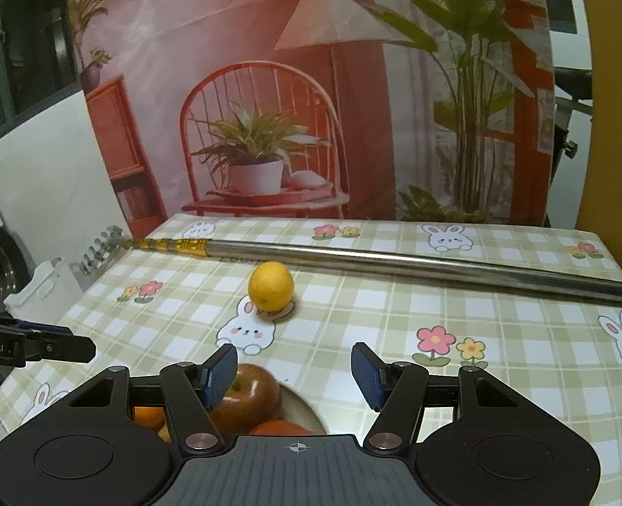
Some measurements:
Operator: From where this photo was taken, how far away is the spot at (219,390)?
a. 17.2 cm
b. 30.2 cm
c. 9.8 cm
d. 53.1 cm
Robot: c.
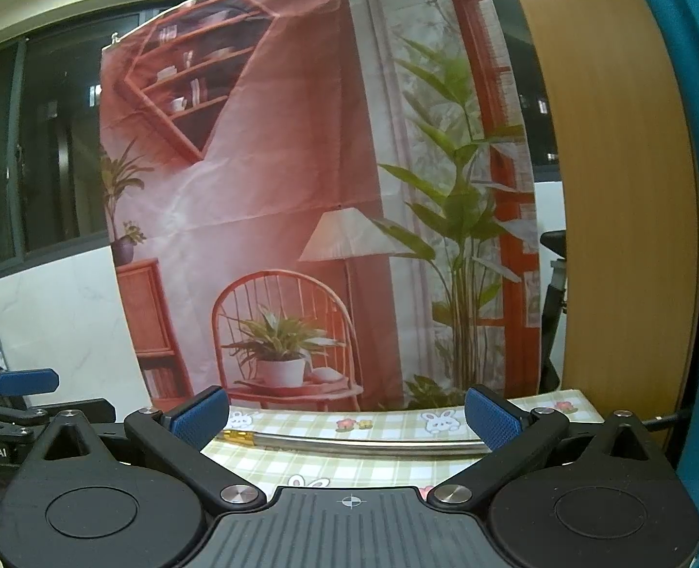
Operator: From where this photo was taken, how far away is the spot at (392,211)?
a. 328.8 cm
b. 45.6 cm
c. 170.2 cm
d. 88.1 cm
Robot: d.
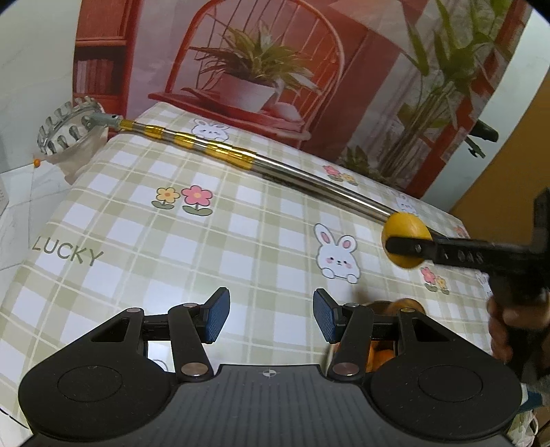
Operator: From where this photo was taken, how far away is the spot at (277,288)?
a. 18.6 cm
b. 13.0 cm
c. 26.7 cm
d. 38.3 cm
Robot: c.
